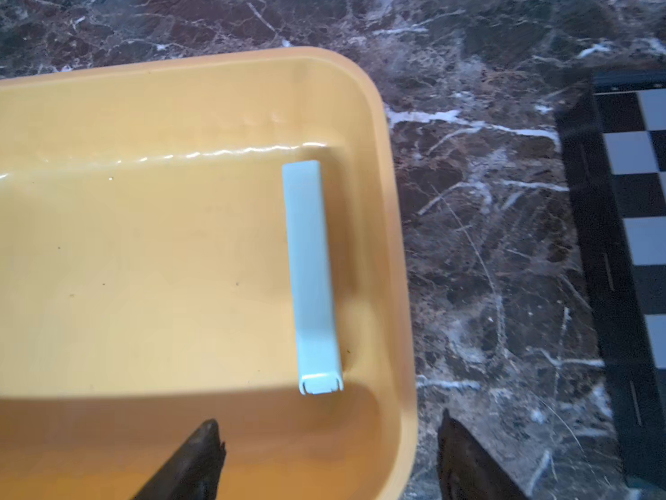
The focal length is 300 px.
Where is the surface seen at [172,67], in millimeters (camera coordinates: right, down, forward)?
(-99, -105, 188)

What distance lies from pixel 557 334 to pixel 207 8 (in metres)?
0.395

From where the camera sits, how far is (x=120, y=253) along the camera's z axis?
23.6 cm

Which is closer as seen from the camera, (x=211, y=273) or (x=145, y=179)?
(x=211, y=273)

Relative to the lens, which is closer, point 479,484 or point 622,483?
point 479,484

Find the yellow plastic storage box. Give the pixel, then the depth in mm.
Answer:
(86, 89), 195 mm

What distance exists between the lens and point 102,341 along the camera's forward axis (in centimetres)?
22.0

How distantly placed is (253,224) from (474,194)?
17.3cm

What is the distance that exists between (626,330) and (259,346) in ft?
0.773

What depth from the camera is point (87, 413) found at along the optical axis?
20.9 centimetres

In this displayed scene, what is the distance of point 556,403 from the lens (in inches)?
8.00

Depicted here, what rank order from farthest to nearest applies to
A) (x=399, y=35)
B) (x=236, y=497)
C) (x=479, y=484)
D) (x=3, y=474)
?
(x=399, y=35) → (x=3, y=474) → (x=236, y=497) → (x=479, y=484)

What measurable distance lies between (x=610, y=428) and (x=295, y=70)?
29.6cm

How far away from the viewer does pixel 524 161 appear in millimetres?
244

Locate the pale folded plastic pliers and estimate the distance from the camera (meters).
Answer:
(312,277), 0.192 meters

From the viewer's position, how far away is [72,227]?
0.242m

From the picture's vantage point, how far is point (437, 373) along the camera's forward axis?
0.690 ft

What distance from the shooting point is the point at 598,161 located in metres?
0.209

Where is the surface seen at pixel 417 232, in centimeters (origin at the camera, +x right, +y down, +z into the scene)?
(6.4, -1.2, 23.4)
